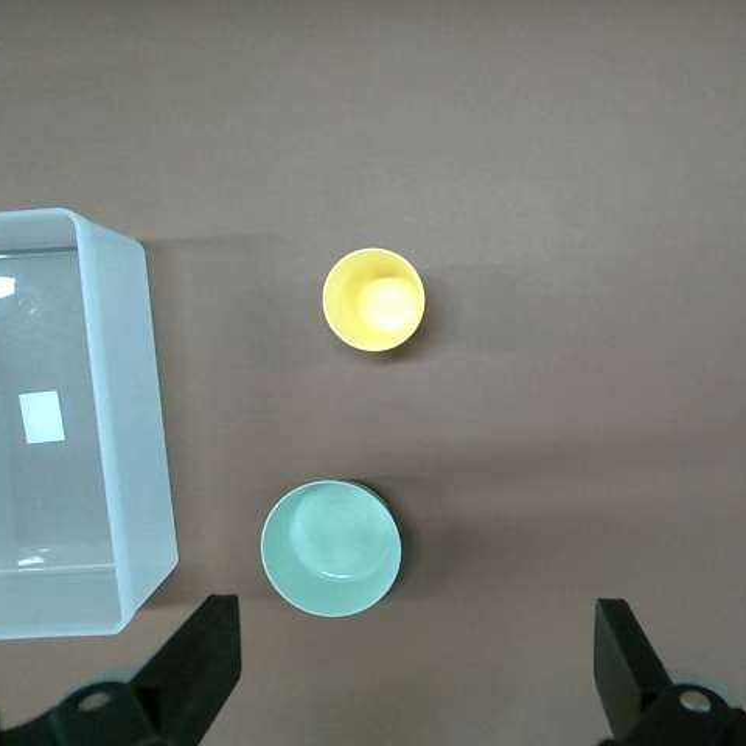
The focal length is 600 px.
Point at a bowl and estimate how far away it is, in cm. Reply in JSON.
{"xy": [331, 544], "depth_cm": 56.3}
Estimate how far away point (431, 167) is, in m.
0.522
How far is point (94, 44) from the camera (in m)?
0.515
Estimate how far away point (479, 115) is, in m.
0.516
